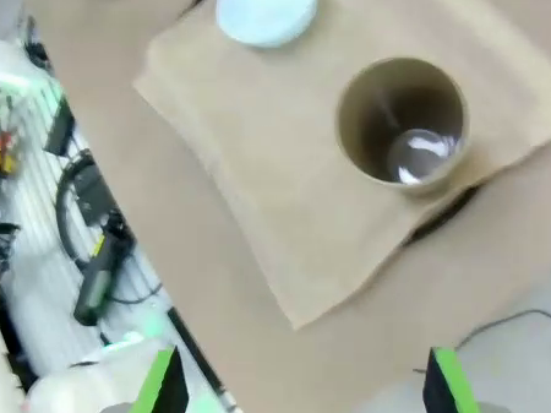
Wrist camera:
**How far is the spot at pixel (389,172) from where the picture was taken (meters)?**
0.385 m

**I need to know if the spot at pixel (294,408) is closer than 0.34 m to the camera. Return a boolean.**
False

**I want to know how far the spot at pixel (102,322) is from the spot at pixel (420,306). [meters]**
0.588 m

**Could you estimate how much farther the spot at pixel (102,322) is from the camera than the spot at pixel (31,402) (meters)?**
0.305 m

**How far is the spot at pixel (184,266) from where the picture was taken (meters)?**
0.514 m

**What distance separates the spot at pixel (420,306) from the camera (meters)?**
0.398 m

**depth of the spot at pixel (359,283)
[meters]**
0.401 m

